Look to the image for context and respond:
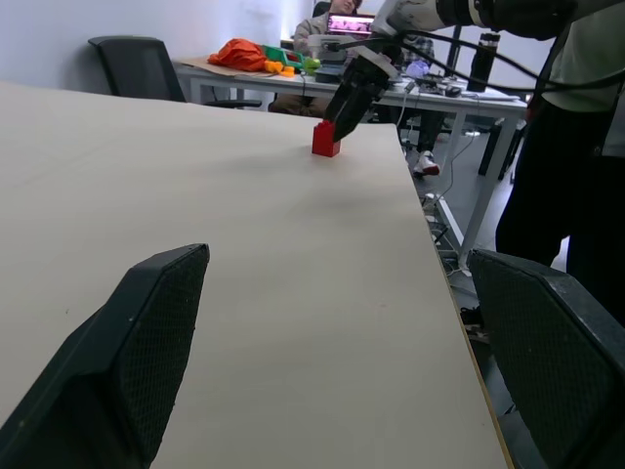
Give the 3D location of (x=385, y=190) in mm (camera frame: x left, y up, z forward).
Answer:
(-85, 54, 454)

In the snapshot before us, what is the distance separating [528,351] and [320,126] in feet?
1.57

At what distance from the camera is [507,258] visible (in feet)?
0.30

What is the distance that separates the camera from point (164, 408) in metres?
0.07

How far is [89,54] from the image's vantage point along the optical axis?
3.220 ft

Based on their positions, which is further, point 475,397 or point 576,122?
point 576,122

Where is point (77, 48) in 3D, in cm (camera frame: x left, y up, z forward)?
(58.0, 46.5, 94.3)

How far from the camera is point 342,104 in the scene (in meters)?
0.51

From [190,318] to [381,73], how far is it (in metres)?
0.45

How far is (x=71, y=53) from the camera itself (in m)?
0.93

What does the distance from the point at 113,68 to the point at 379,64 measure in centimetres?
87.2

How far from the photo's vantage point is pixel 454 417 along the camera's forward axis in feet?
0.64

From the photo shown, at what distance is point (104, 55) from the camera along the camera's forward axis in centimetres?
99.1

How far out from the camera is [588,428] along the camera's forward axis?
0.06 meters

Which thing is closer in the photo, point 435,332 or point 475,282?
point 475,282

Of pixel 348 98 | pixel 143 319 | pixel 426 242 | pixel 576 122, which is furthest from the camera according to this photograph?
pixel 576 122

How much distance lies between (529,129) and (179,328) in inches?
39.85

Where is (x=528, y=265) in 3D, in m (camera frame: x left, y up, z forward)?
(-0.047, -0.006, 0.084)

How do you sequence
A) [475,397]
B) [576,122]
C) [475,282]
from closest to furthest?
[475,282]
[475,397]
[576,122]

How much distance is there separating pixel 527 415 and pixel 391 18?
0.47 meters

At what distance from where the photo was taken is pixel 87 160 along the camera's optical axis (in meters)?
0.46

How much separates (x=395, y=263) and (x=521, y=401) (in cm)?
24.4

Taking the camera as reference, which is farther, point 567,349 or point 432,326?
point 432,326
